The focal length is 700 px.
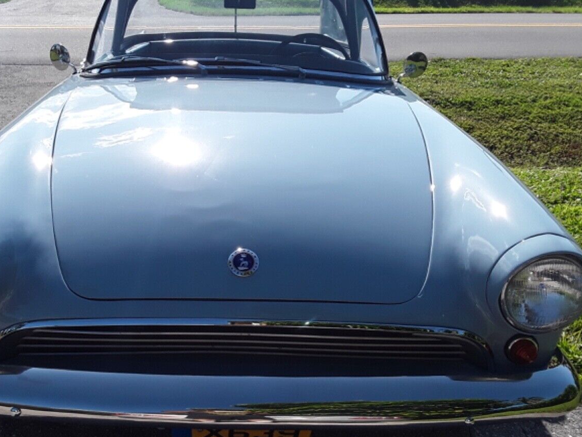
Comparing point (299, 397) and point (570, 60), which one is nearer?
point (299, 397)

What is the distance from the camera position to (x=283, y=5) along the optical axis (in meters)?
3.50

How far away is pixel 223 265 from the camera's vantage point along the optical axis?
185 cm

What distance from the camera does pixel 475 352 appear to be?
1932 mm

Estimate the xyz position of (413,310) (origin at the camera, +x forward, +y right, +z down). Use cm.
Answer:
(186, 32, 24)

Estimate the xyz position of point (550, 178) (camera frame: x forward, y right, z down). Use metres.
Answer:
(4.93, 1.78, -0.27)

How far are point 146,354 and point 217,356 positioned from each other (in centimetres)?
19

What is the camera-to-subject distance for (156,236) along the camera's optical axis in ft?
6.24

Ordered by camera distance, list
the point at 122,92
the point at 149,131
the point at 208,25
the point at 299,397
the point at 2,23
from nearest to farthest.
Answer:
the point at 299,397 → the point at 149,131 → the point at 122,92 → the point at 208,25 → the point at 2,23

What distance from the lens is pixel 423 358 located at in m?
1.91

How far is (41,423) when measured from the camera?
235 cm

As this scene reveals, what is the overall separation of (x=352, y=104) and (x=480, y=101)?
4.26m

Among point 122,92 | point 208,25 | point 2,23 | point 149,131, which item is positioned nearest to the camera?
point 149,131

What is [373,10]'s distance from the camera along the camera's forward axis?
3.46 m

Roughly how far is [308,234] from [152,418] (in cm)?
65

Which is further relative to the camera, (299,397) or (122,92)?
(122,92)

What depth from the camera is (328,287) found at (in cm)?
186

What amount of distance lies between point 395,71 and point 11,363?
6551mm

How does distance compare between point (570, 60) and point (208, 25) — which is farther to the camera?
point (570, 60)

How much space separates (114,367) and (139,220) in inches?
16.5

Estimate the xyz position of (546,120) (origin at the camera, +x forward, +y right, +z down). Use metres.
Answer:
(6.36, 2.25, -0.87)

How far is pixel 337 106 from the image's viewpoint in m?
2.78

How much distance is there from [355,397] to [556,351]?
67cm
